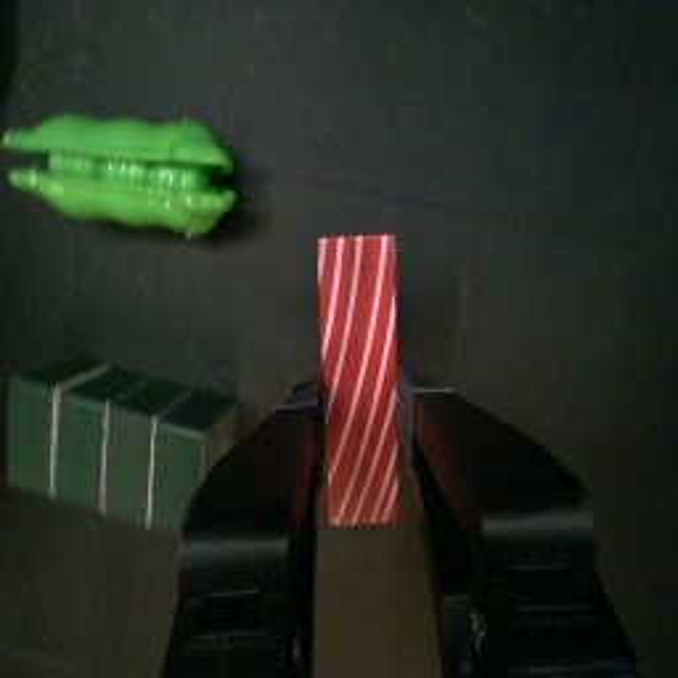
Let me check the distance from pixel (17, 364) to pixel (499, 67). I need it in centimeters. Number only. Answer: 25.7
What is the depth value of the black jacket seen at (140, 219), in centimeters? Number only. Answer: Black jacket not found
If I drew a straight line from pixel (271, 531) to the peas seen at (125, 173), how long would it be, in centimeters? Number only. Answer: 14.6
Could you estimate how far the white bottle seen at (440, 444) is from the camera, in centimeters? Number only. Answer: No white bottle in view
